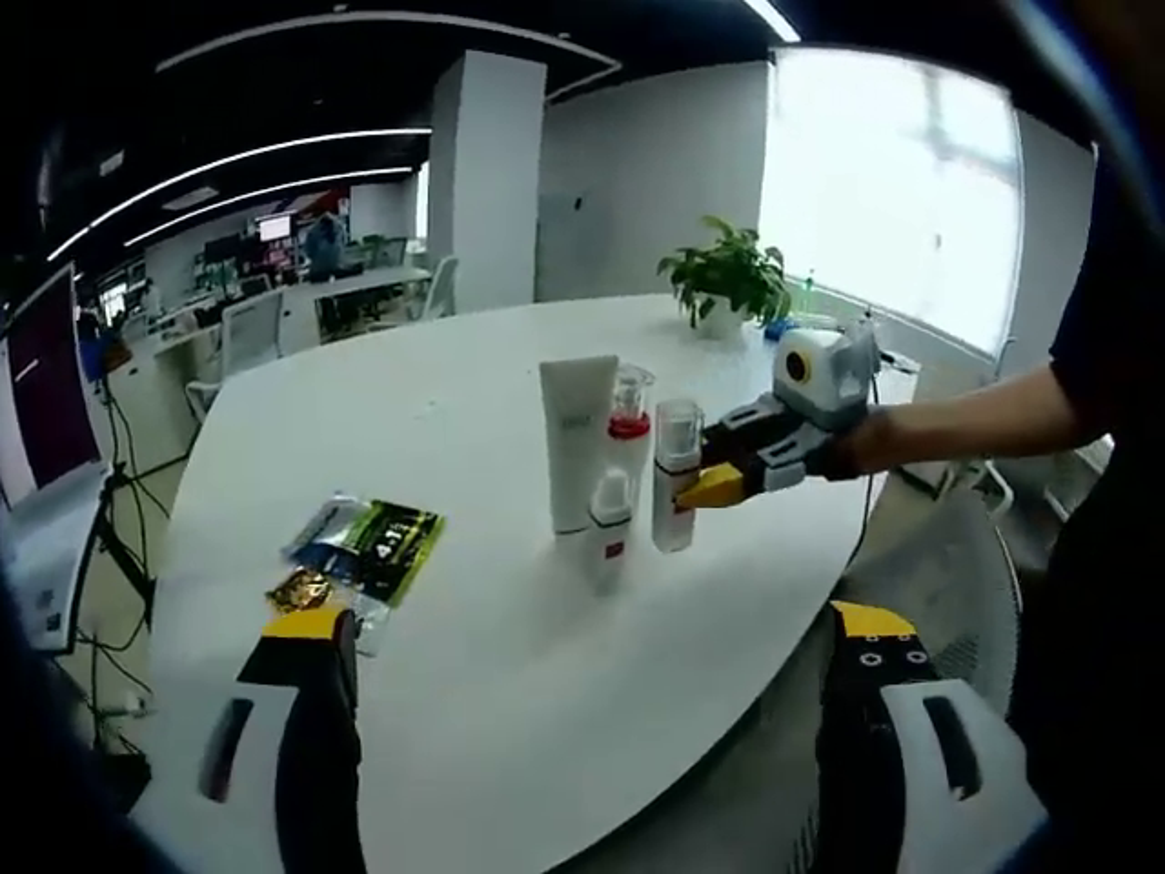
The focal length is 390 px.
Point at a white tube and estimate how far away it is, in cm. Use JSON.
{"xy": [576, 386], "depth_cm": 27.0}
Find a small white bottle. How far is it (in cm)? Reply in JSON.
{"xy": [678, 417], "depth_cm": 24.2}
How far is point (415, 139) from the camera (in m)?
3.726
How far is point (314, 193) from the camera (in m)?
3.576
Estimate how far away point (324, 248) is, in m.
3.021
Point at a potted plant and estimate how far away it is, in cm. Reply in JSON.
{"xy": [725, 283], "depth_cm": 93.4}
